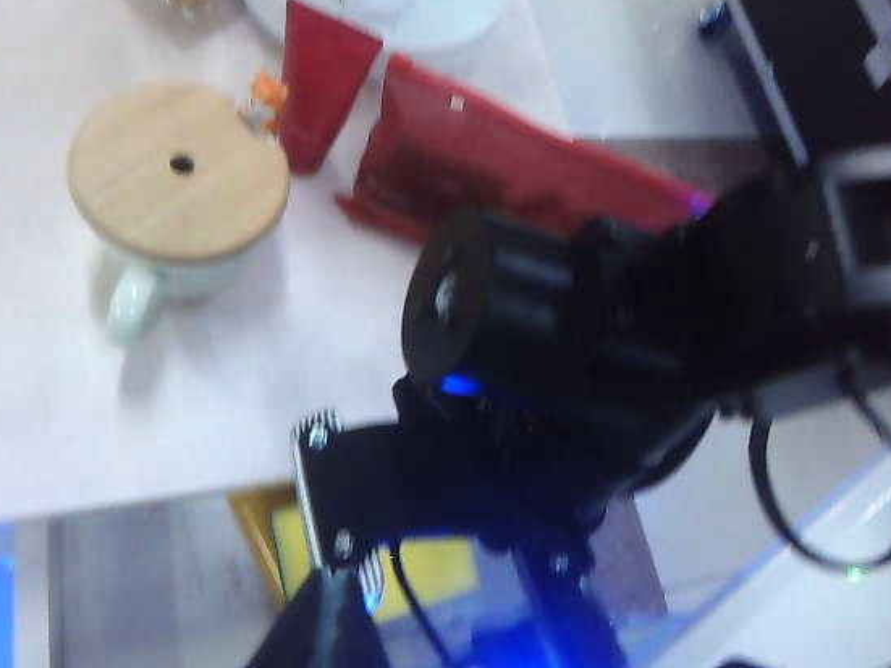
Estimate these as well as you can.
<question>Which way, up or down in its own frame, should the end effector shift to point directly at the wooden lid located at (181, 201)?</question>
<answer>You'd move down.</answer>
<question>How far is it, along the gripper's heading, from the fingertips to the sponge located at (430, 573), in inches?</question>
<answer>About 8.5 inches.</answer>
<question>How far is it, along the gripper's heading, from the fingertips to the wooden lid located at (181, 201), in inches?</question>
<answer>About 10.4 inches.</answer>
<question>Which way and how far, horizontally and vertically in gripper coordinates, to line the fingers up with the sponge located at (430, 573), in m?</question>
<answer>Move the gripper 0.022 metres to the right and 0.262 metres down.</answer>
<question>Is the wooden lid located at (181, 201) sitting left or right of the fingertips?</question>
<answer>Left!</answer>
